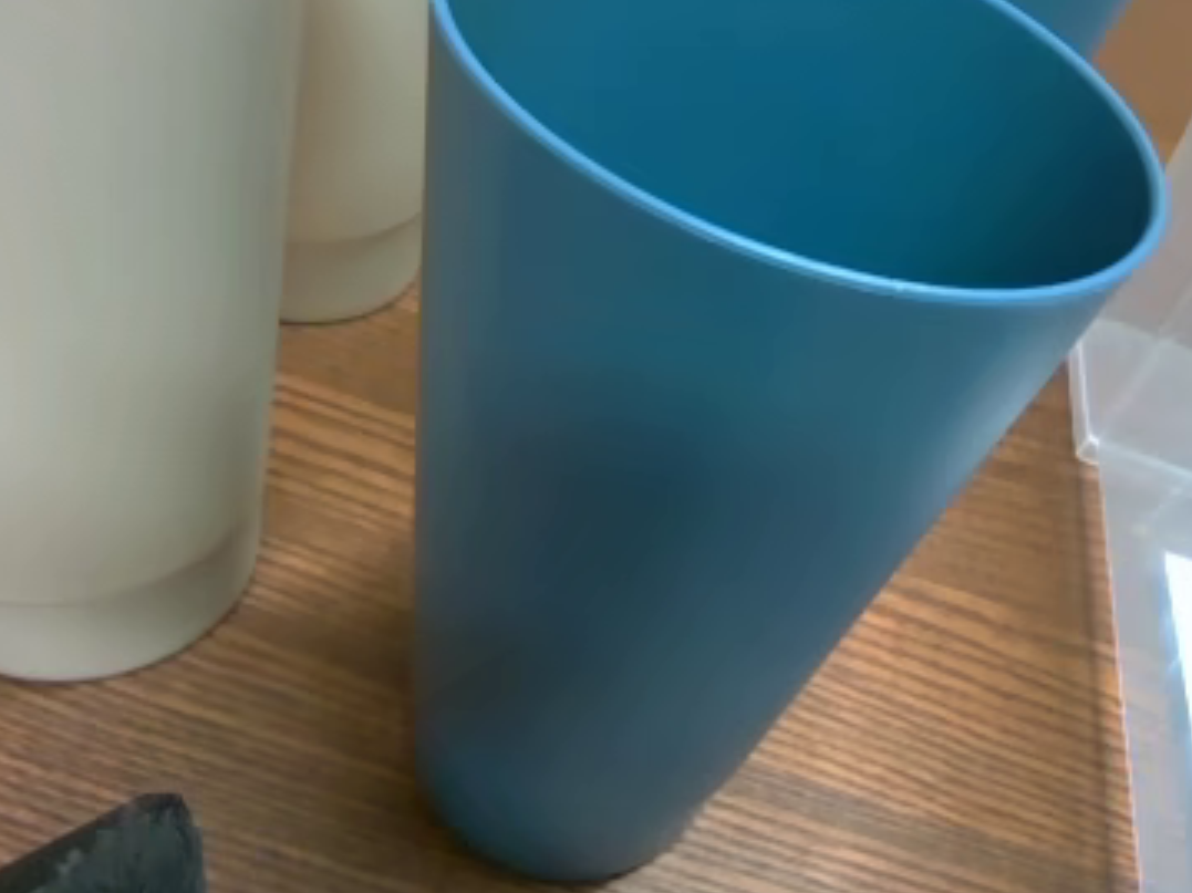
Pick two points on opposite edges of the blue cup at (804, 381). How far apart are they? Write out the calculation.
Physical span ≈ 7.7 cm
Edge pixels: (423, 372), (1037, 388)
Apparent span = √((1037 − 423)² + (388 − 372)²) = 614 px
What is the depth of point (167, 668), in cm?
22.6
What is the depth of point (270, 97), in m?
0.16
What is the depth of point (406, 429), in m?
0.29
